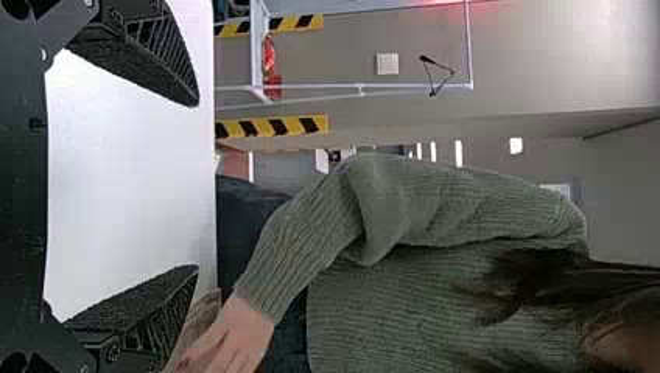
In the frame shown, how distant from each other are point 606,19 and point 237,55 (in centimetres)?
208.6

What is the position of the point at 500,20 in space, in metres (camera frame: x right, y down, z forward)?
(0.960, -0.928, 1.884)

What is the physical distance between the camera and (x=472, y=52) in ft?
6.195

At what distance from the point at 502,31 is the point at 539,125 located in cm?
63.3

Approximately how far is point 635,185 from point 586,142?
0.578m

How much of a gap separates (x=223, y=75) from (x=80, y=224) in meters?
1.969

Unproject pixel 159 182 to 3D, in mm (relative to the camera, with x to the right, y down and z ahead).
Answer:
(-195, -3, 383)

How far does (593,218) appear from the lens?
98.05 inches

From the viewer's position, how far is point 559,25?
1844 millimetres

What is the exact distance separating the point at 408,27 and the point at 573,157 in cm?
182.7

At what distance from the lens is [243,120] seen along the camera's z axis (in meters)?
2.044

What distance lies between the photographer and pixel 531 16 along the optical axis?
1.867 m

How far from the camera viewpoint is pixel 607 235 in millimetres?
2349

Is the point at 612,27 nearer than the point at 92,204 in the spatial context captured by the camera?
No

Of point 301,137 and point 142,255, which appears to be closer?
point 142,255

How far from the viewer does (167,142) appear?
15.85 inches

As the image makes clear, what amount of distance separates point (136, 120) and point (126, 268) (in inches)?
5.96

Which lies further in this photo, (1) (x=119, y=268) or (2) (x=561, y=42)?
(2) (x=561, y=42)

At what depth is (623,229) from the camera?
220.4 cm

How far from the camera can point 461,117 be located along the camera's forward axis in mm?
1888

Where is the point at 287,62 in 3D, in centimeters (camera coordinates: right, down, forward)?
(-25.9, -73.9, 203.1)
